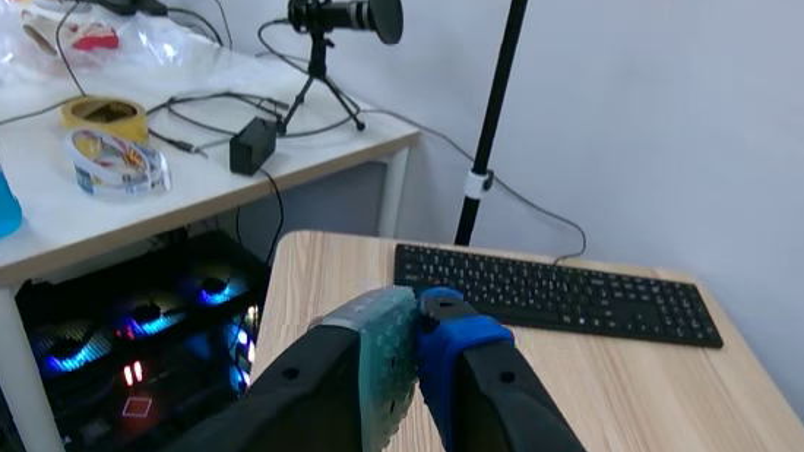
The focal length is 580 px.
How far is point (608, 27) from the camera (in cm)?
76.1
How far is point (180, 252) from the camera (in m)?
1.005
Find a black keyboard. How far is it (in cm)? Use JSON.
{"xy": [559, 294], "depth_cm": 70.4}
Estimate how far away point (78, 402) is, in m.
0.962
